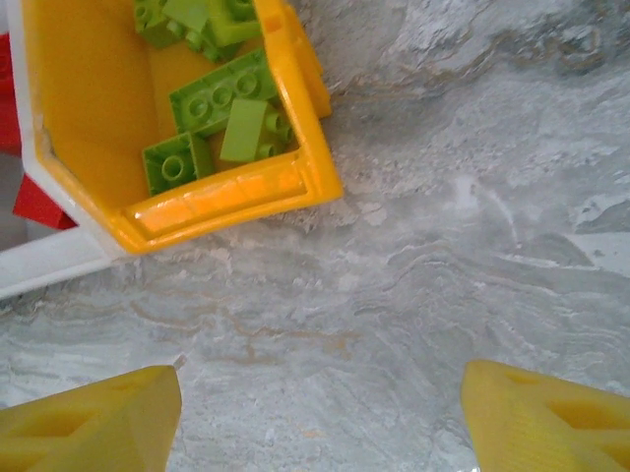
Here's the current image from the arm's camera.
> Which side edge of the frame is the red lego at (33, 206) farthest from: right or left?
A) left
B) right
B
> In the camera image, which one lacks the other on its right side: the green brick at (180, 161) or the red lego at (33, 206)?
A) the green brick
B) the red lego
A
> Do you disagree or agree: the gripper isn't to the left of the green brick at (180, 161) in the wrist camera image.
A) disagree
B) agree
B
> To turn away from the orange bin at (101, 86), should the wrist camera pan right or left?
A) left
B) right
B
